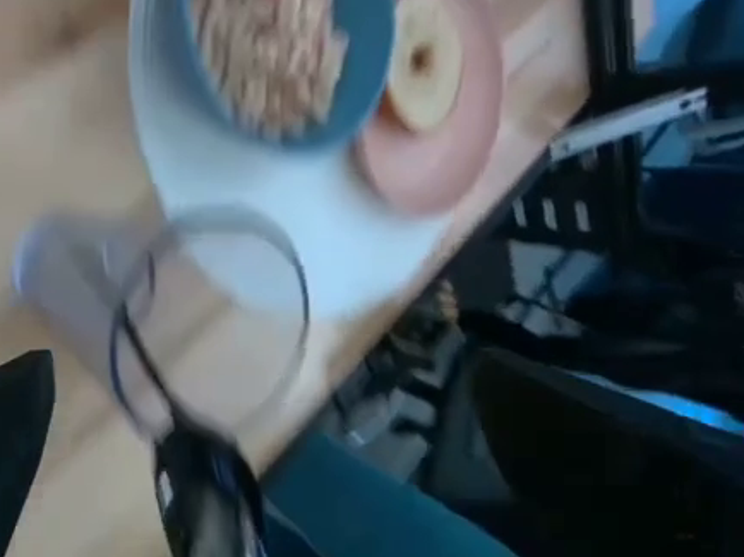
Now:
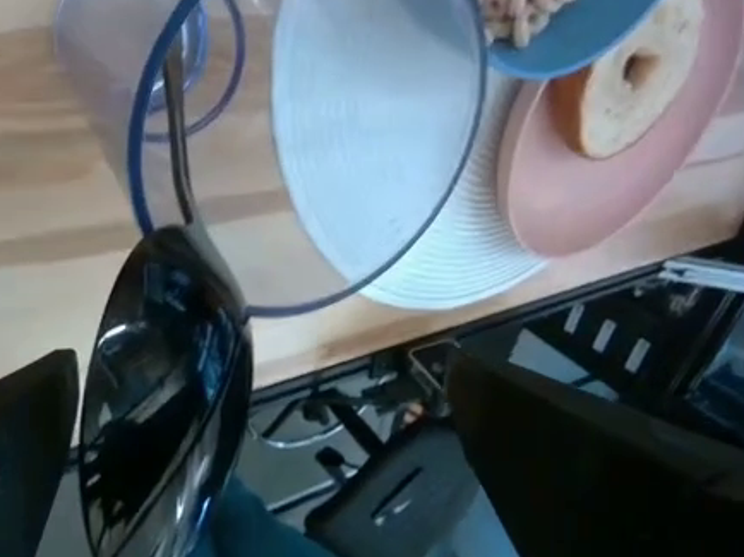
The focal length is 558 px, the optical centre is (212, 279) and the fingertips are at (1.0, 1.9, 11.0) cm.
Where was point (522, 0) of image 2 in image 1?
[306, 94]
